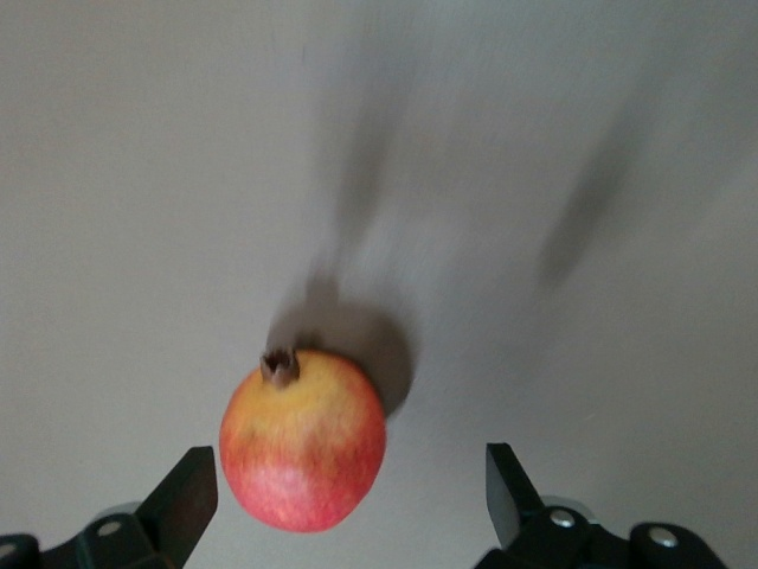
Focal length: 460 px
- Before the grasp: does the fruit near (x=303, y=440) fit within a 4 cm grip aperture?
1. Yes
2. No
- 2.
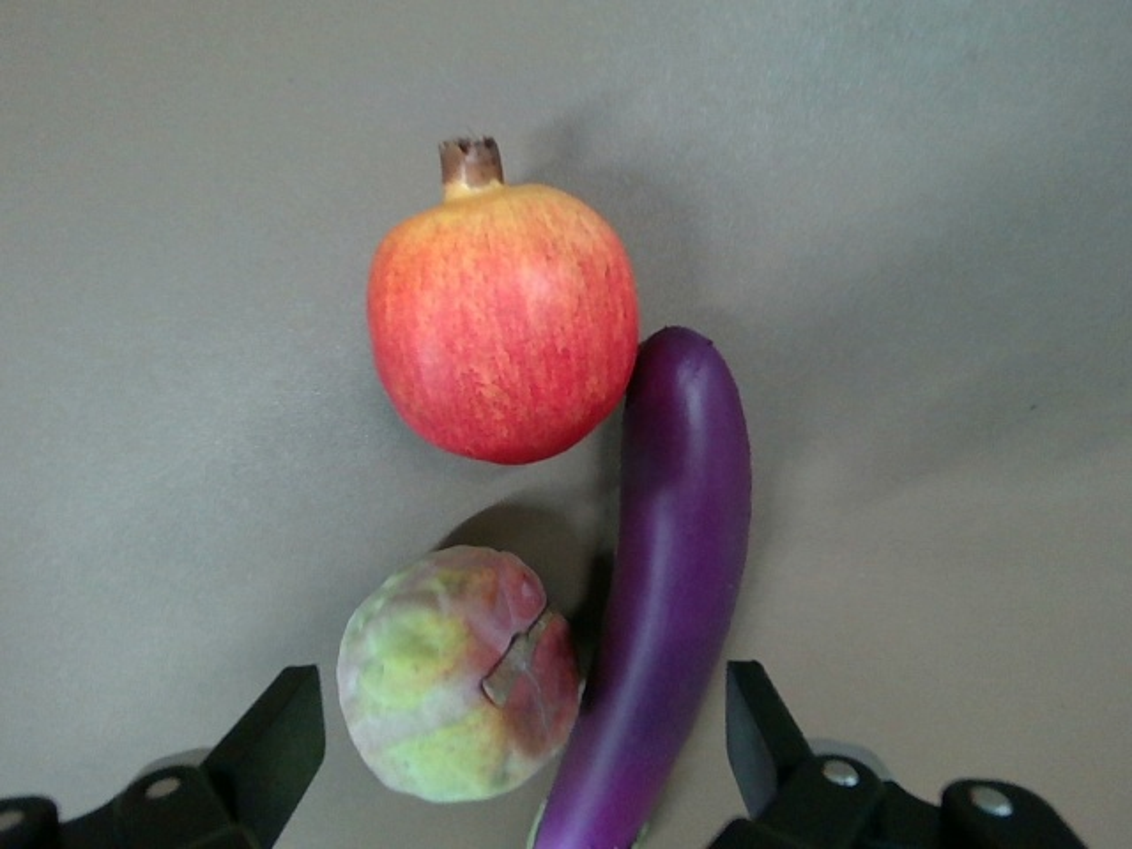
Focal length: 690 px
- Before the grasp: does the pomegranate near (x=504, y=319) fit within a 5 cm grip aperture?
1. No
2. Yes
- 1.
